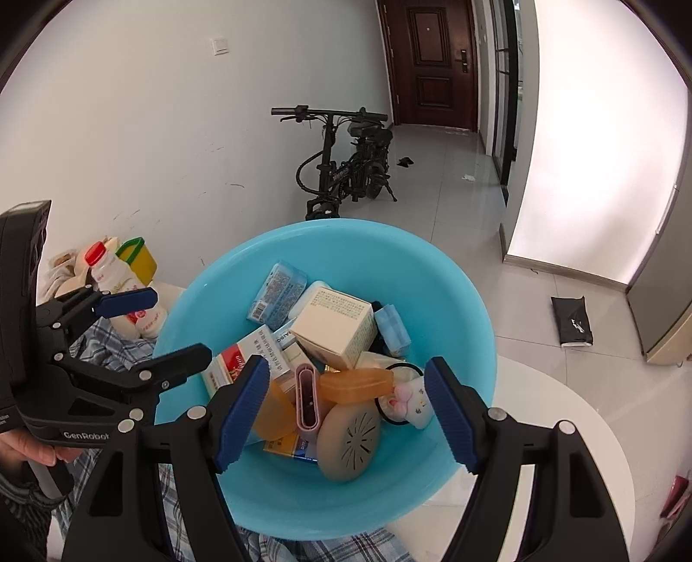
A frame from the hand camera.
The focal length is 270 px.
Operator: Can you tell how far the spot at [241, 298] is from the camera in centimeters? Just the number.
Robot: 30.1
Operator: Work out which of the spot at [465, 461] and the spot at [284, 142] is closer to the camera.
Robot: spot at [465, 461]
Operator: In terms of depth, which comes first from the camera: the spot at [317, 104] or the spot at [399, 151]?
Robot: spot at [317, 104]
Operator: Which has the larger depth value, the spot at [269, 300] or the spot at [142, 408]?
Robot: spot at [269, 300]
Operator: Tell me the distance between the spot at [142, 408] and the spot at [317, 104]. I need it in centimeters. Just the number.
Robot: 190.1
